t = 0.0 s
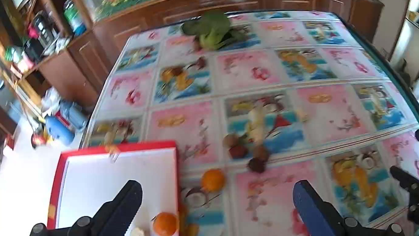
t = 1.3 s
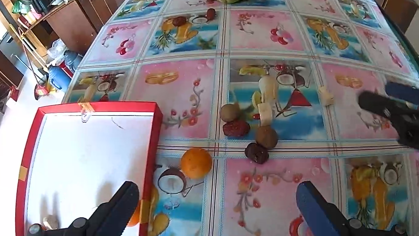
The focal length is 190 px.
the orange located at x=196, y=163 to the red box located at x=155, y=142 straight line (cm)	6
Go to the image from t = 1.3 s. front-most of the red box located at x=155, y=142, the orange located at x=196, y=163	orange
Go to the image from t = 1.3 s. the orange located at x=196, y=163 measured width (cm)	3
